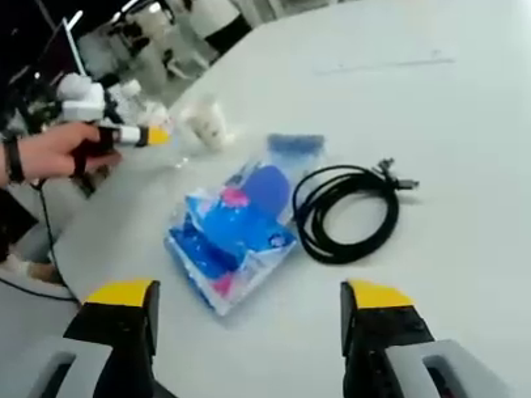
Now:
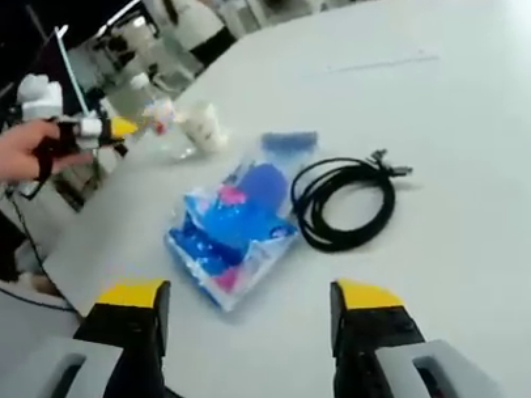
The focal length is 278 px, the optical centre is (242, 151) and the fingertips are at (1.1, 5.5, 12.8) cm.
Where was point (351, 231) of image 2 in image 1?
[351, 244]
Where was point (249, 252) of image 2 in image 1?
[244, 261]
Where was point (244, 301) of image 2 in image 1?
[239, 307]
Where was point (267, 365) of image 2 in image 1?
[258, 372]
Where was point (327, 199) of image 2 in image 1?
[329, 208]
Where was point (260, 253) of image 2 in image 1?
[256, 262]
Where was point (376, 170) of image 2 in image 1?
[381, 181]
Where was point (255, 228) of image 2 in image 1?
[254, 234]
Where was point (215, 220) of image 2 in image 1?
[215, 223]
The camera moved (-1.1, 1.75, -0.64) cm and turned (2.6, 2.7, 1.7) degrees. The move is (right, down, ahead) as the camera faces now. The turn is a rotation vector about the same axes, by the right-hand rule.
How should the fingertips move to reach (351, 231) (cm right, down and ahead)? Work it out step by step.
Match in image 1: (351, 244)
Lens distortion: too large to triangulate
Estimated depth ≈ 23.4 cm
Right of the camera ≈ 10.0 cm
Down from the camera ≈ 7.3 cm
From the fingertips = (right, down, depth) - fingertips = (10.0, 7.3, 23.4) - (1.1, 5.5, 12.8) = (8.9, 1.8, 10.6) cm
Would closing now pinch that exact spot? no
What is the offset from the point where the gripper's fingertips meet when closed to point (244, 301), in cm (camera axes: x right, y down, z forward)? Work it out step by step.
Match in image 1: (239, 307)
Lens distortion: too large to triangulate
Estimated depth ≈ 24.0 cm
Right of the camera ≈ 0.3 cm
Down from the camera ≈ 14.5 cm
From the fingertips = (right, down, depth) - fingertips = (0.3, 14.5, 24.0) - (1.1, 5.5, 12.8) = (-0.8, 9.0, 11.2) cm
Would closing now pinch that exact spot? no
